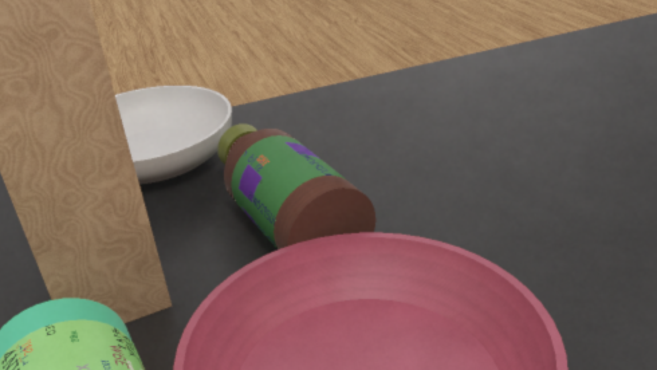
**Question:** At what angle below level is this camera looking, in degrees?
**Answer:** Approx. 31 degrees.

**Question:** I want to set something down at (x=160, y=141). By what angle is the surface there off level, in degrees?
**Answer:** Approx. 0 degrees.

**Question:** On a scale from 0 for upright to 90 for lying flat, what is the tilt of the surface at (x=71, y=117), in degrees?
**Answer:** Approx. 0 degrees.

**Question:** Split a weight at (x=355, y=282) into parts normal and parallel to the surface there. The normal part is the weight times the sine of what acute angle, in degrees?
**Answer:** Approx. 37 degrees.

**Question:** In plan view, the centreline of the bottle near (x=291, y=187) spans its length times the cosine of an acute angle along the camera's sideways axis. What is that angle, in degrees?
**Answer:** Approx. 60 degrees.

